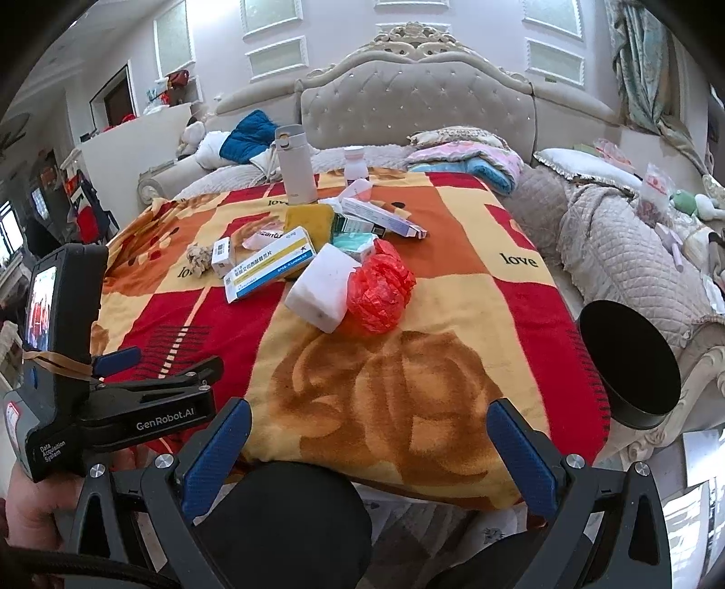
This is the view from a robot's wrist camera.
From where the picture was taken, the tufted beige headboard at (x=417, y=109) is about 125.0 centimeters away.
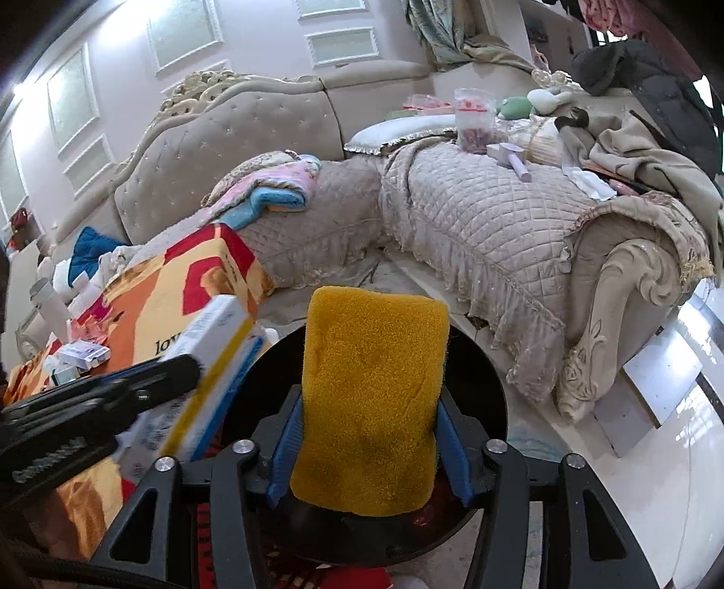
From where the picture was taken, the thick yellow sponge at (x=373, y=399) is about 10.7 centimeters away.
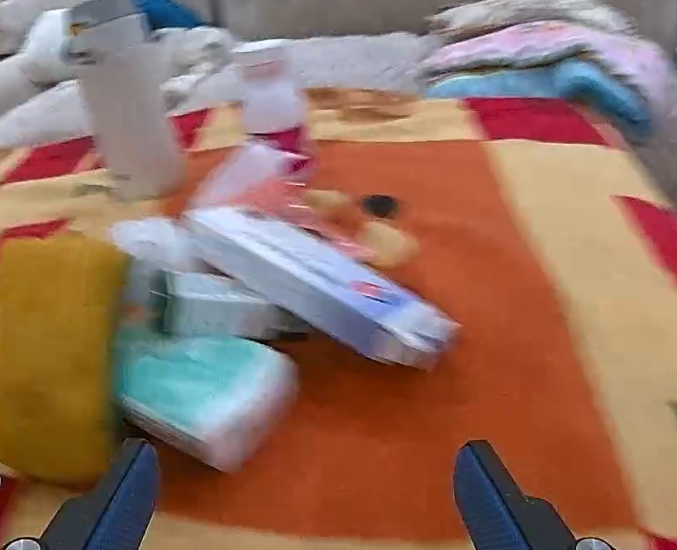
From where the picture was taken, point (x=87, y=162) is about 50.3 centimeters away.
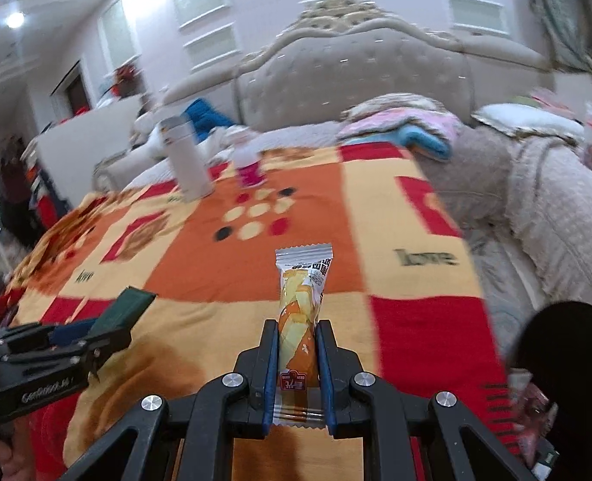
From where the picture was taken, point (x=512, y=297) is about 67.1 centimeters away.
